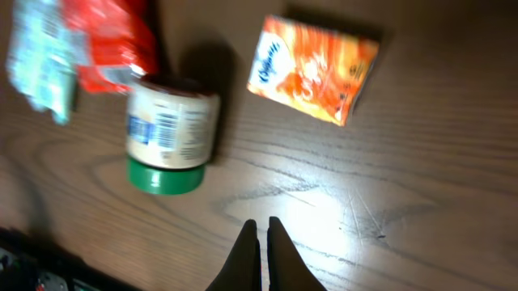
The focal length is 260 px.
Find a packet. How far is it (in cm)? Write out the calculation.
Location: (312, 65)
Endpoints: (257, 50), (362, 85)
Apparent size = √((362 - 257)² + (85 - 50)²) = 111 px
Actual size ≈ 7.2 cm
Depth = focal length × actual size / apparent size = 260 × 7.2 / 111 = 16.9 cm
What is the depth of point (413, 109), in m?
0.18
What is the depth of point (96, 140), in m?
0.31
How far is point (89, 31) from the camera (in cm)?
22.5
